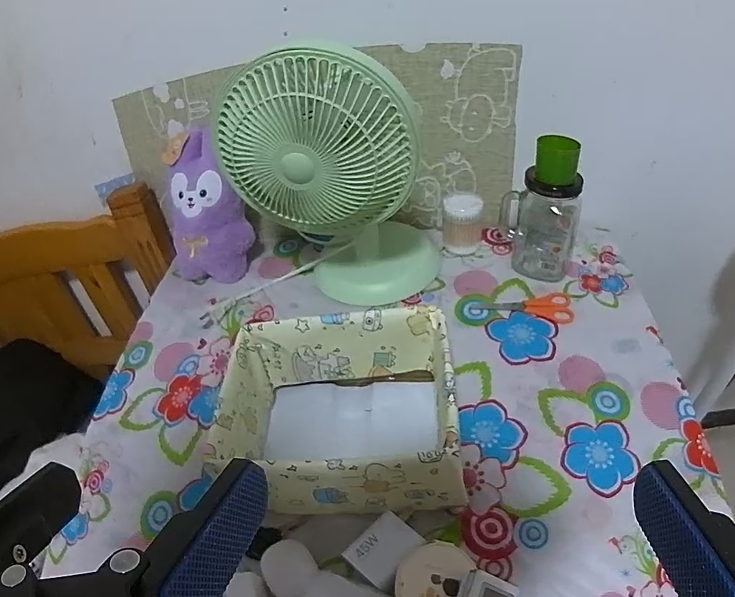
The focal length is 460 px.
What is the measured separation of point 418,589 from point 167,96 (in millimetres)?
673

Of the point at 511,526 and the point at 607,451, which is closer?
the point at 511,526

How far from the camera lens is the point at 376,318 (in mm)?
412

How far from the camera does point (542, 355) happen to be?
469 millimetres

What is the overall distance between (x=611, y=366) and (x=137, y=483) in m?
0.534

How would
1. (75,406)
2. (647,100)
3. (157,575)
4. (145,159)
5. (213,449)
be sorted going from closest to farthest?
(157,575)
(213,449)
(647,100)
(145,159)
(75,406)

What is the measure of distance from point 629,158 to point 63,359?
122.8 cm

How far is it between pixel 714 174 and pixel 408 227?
1.678 feet

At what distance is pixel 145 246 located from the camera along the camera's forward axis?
69.1 cm

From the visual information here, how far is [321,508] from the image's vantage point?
35.3 centimetres

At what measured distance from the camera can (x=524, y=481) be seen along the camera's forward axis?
36.3 cm

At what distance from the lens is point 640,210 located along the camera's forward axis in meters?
0.630

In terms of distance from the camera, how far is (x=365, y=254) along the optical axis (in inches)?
23.53

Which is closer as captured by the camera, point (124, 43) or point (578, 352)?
point (578, 352)

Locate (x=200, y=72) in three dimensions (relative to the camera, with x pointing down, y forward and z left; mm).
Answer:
(-316, 553, 245)

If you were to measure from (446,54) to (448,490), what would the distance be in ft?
1.658

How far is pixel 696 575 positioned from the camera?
58mm

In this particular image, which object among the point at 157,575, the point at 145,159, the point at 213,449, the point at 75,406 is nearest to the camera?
the point at 157,575

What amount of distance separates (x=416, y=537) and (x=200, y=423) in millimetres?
271

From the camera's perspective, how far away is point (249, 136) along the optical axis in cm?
40.2

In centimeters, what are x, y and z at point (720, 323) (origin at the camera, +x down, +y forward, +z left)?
(4.1, 75.9, -74.9)

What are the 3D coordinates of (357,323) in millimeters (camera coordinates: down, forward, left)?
(23, 415, 10)

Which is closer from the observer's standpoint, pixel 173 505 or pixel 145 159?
pixel 173 505
